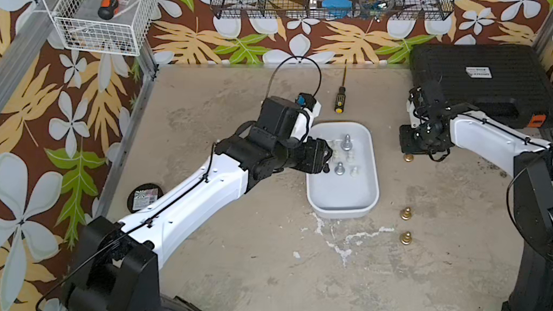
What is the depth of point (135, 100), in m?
1.199
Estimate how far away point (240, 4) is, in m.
1.105
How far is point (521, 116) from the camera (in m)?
1.035
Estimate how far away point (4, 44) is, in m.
0.684
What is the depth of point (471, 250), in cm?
88.5
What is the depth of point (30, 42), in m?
0.704
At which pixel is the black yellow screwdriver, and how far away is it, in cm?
(340, 107), 111.2 cm
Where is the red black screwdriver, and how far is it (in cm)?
(109, 4), 80.7 cm
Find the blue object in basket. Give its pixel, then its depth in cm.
(337, 5), 97.5 cm
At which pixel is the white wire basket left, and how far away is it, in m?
(103, 0), 0.817 m
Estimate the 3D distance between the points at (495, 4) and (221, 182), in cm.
92.5
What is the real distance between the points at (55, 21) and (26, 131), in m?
0.216
